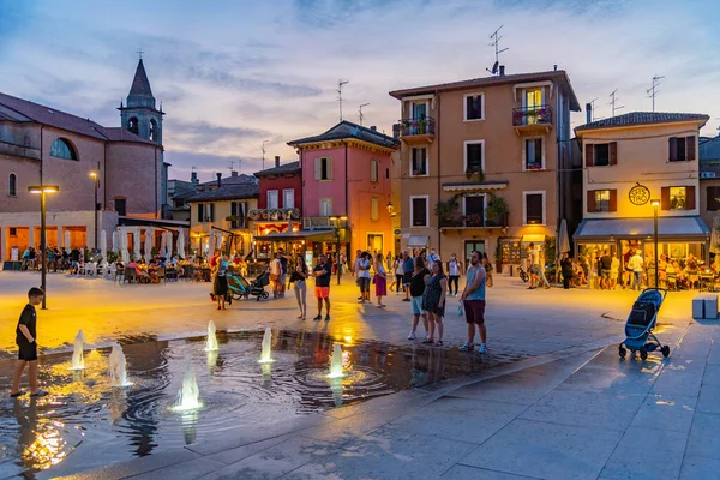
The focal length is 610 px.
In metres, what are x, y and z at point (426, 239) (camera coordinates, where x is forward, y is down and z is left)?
(36.91, -0.04, -4.05)

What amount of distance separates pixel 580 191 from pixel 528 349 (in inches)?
1166

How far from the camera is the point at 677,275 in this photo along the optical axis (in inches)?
922

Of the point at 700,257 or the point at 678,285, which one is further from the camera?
the point at 700,257

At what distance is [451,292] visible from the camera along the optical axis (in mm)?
21391

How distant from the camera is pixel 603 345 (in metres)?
10.9

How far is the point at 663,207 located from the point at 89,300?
27.0m

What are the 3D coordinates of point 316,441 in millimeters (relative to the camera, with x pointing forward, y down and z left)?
(5531, 1831, 399)

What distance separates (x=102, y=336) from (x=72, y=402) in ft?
17.2

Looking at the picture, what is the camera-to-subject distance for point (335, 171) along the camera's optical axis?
43156mm

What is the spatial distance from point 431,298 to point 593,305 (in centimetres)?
898

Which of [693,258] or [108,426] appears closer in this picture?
[108,426]

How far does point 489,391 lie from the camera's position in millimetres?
7336

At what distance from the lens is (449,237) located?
120ft

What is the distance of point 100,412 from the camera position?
676cm

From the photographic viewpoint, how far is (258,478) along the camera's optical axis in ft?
15.2

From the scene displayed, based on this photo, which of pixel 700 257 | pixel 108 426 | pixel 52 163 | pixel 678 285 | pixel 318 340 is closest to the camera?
pixel 108 426

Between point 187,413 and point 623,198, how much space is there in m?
30.0

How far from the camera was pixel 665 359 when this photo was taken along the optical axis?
925 cm

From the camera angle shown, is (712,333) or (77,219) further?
(77,219)

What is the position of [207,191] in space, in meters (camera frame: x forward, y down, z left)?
(54.47, -4.36, 13.72)

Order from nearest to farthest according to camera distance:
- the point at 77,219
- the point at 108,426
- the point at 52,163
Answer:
the point at 108,426
the point at 77,219
the point at 52,163

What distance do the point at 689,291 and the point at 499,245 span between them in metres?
12.8
